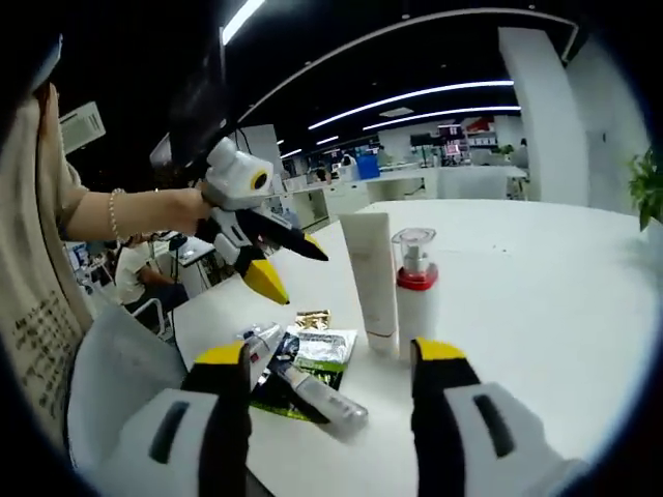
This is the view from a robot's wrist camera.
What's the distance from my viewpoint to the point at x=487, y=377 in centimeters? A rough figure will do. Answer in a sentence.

The camera depth at the point at x=487, y=377 is 17 cm.

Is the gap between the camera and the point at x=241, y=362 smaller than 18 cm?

Yes.

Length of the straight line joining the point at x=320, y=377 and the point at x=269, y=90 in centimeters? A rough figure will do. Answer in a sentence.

The Euclidean distance from the point at x=320, y=377 to the point at x=269, y=90 measures 401 cm.

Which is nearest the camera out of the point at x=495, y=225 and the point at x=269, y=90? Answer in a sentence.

For the point at x=495, y=225 versus the point at x=269, y=90, closer to the camera is the point at x=495, y=225.

